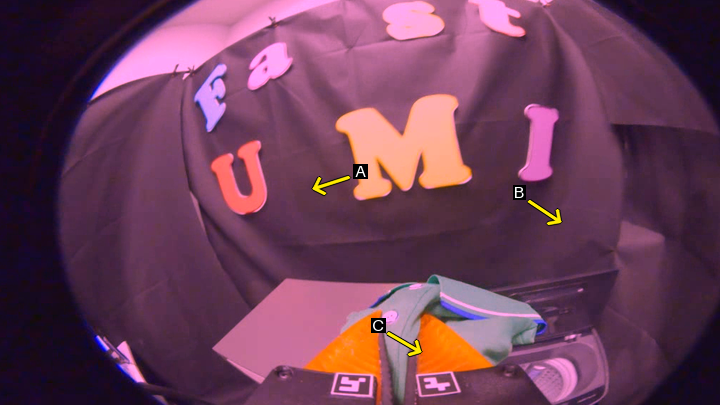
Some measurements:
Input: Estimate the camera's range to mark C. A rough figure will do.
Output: 81 mm
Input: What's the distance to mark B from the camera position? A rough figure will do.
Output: 610 mm
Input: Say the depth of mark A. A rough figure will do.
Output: 755 mm
